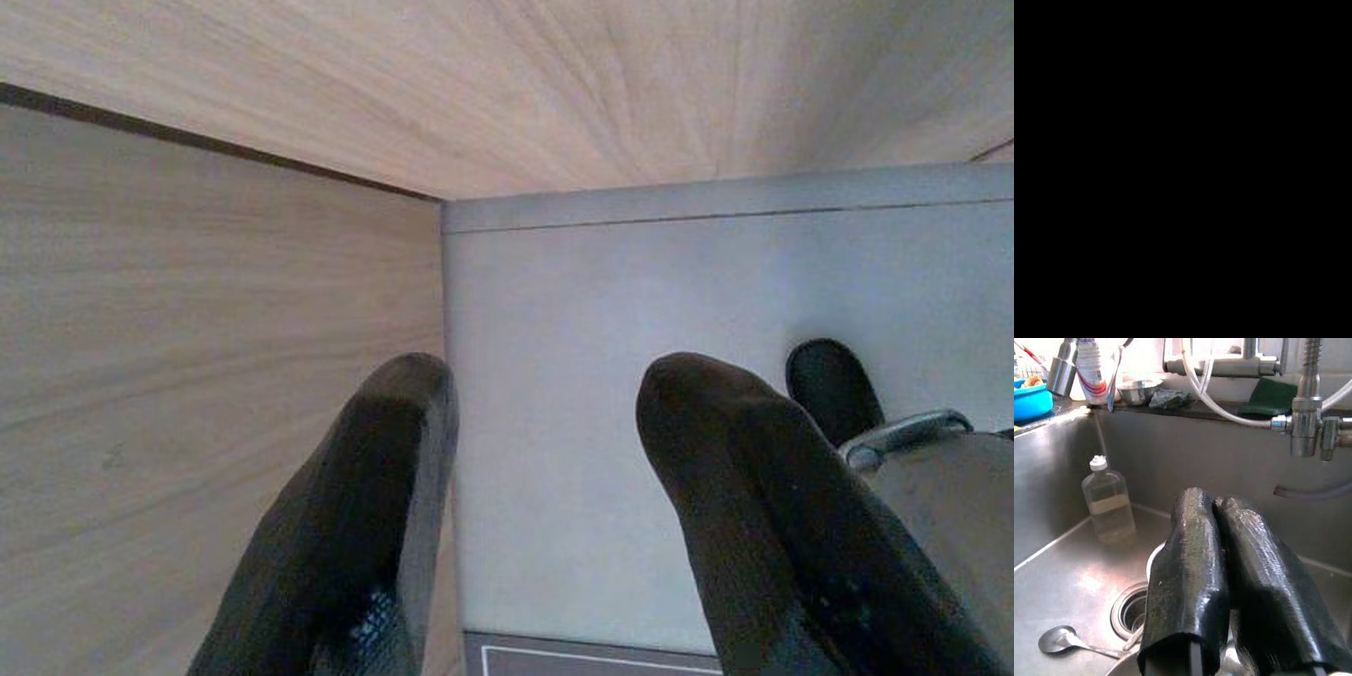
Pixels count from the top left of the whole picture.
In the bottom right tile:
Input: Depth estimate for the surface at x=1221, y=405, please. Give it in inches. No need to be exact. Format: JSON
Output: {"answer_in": 17}
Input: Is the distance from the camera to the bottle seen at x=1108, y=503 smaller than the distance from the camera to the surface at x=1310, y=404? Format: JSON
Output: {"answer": false}
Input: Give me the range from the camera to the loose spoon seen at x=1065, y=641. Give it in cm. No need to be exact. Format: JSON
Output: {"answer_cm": 39}
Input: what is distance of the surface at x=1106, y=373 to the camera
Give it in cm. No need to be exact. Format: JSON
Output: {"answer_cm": 52}
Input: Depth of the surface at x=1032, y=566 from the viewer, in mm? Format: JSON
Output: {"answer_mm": 513}
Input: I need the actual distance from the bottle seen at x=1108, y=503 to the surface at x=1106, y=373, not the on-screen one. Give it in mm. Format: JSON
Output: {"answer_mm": 242}
